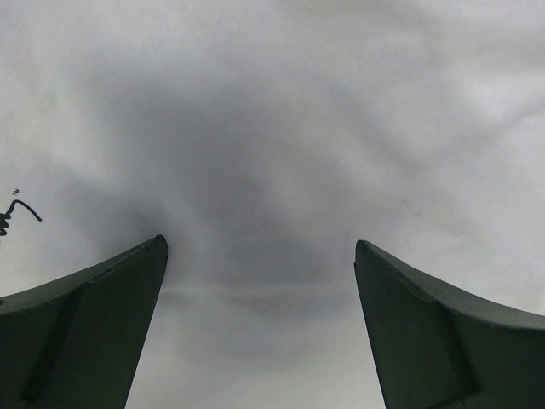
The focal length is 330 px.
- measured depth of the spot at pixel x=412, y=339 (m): 0.087
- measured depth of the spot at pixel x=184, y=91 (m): 0.133
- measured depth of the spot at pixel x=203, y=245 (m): 0.159
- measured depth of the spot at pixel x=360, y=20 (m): 0.141
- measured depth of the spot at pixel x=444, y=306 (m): 0.076
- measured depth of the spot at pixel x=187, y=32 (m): 0.126
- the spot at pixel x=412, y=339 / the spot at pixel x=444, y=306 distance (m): 0.016
